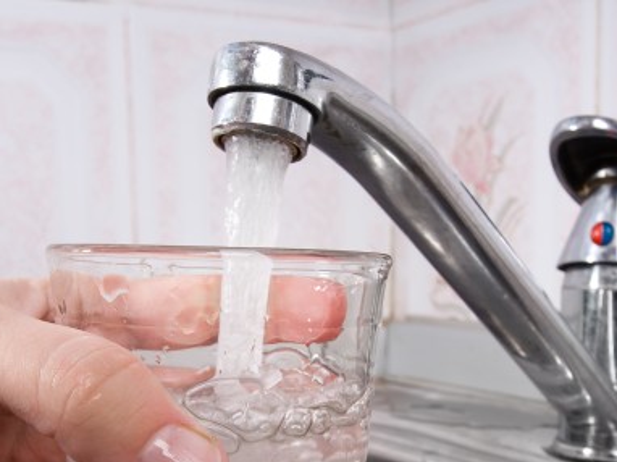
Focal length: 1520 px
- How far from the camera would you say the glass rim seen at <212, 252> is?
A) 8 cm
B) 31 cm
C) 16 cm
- B
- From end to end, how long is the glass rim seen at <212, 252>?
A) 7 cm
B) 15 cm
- A
